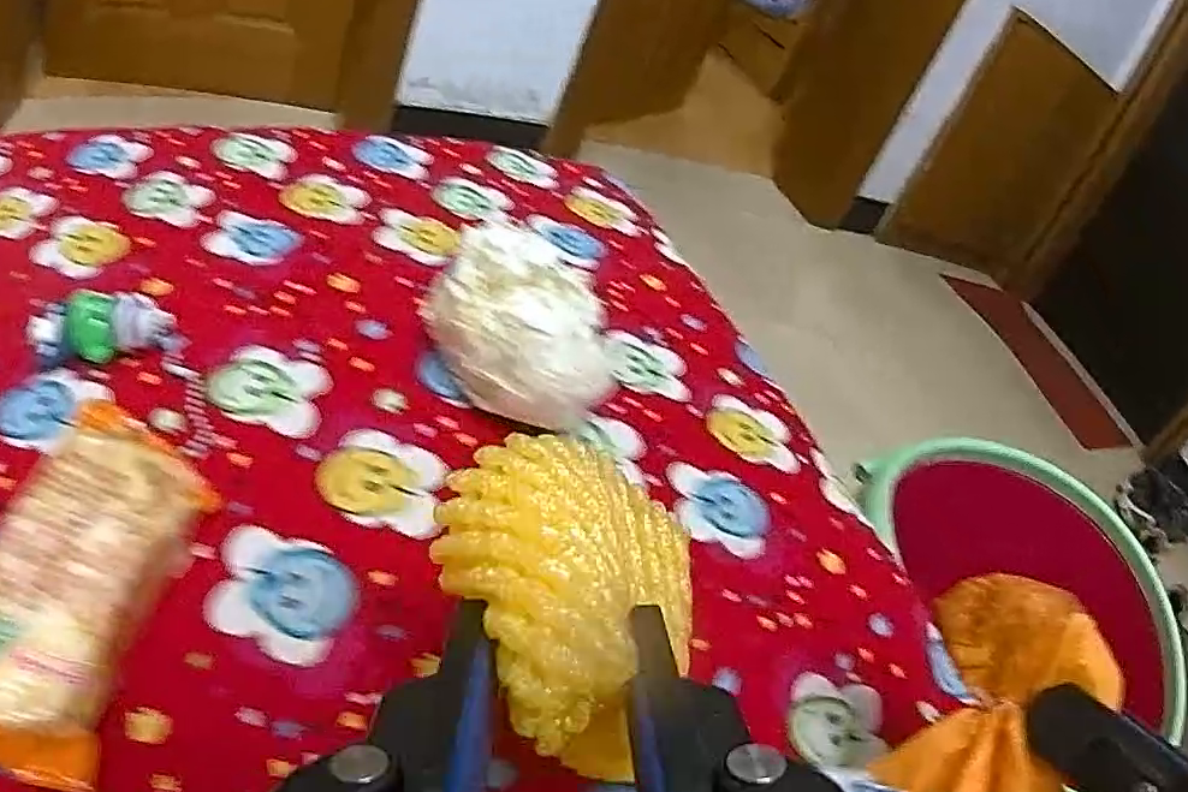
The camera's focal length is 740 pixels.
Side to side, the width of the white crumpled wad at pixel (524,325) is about 6.8 centimetres.
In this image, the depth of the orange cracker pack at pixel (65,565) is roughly 13.8 centimetres.
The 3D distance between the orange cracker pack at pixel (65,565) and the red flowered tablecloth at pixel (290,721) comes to 6.4 centimetres.
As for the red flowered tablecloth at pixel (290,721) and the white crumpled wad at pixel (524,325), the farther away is the white crumpled wad.
